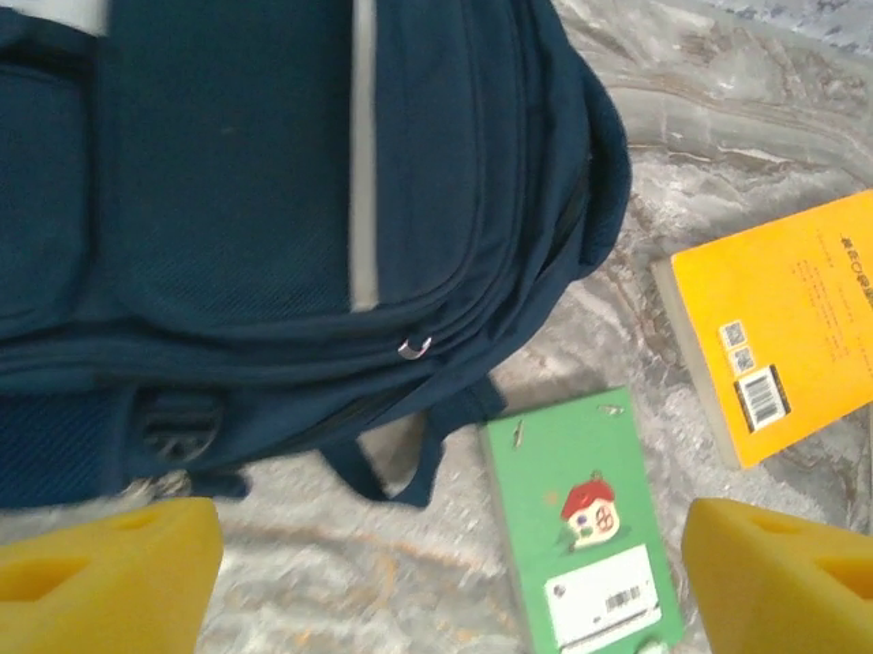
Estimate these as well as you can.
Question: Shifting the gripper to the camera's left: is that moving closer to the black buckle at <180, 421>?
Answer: Yes.

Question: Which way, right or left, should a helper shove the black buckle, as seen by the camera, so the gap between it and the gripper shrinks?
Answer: Right.

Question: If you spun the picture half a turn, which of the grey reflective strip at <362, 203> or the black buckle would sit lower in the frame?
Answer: The grey reflective strip.

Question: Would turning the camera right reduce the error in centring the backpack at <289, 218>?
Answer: No.

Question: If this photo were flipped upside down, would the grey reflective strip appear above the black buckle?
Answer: No.

